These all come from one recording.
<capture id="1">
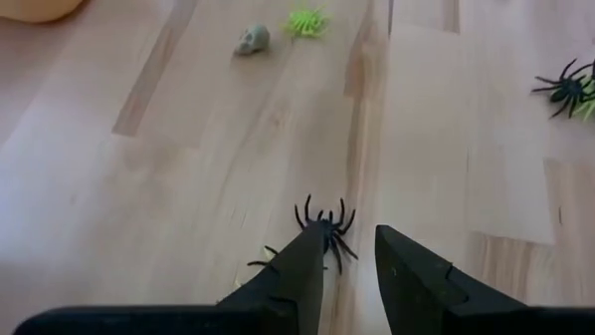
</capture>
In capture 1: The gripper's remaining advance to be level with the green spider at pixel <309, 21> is 12 centimetres.
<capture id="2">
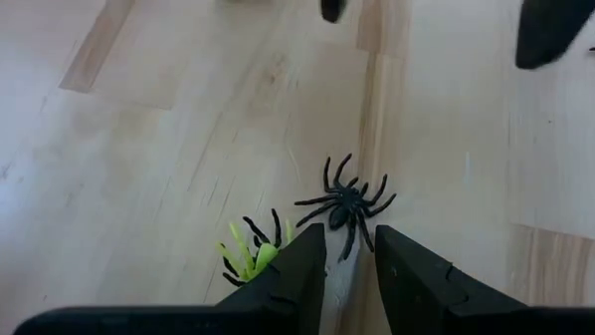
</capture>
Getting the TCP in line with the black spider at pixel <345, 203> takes 0 centimetres to the left and 1 centimetre up.
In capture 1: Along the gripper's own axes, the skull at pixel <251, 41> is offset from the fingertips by 5 centimetres to the left, 7 centimetres up and 10 centimetres forward.
